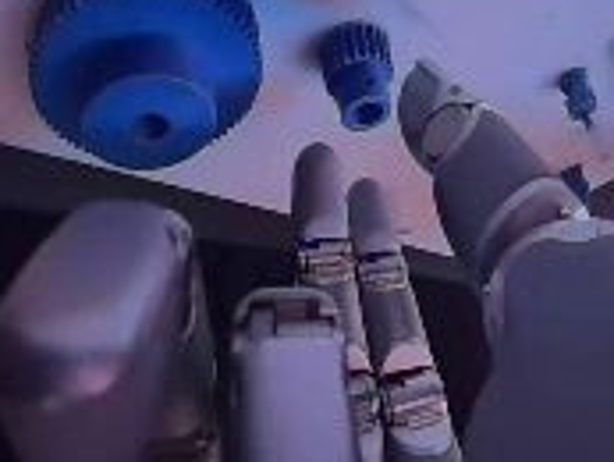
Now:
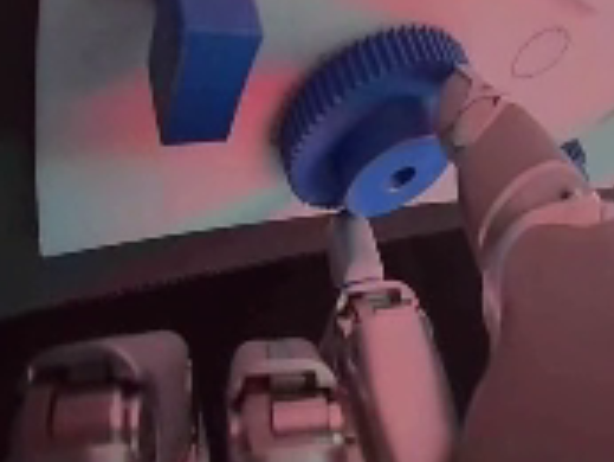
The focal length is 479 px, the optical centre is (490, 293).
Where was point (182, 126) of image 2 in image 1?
out of view
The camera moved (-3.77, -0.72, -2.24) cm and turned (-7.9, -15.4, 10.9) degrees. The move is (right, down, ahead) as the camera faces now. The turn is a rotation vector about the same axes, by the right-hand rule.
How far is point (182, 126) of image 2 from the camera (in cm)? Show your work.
Same point in image 1: out of view, so can't triangulate
Depth ≈ 6.6 cm
